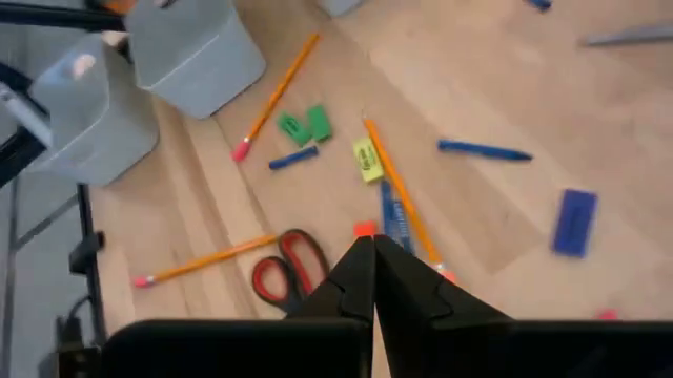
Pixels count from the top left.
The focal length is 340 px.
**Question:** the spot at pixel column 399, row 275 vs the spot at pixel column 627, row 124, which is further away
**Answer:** the spot at pixel column 627, row 124

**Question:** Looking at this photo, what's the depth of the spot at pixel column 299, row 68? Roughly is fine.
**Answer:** ~413 millimetres

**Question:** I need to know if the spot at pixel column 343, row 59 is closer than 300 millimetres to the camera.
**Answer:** no

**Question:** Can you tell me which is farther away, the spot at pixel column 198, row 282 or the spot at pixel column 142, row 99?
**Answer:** the spot at pixel column 142, row 99

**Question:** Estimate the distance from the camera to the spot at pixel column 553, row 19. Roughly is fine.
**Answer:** ~306 millimetres

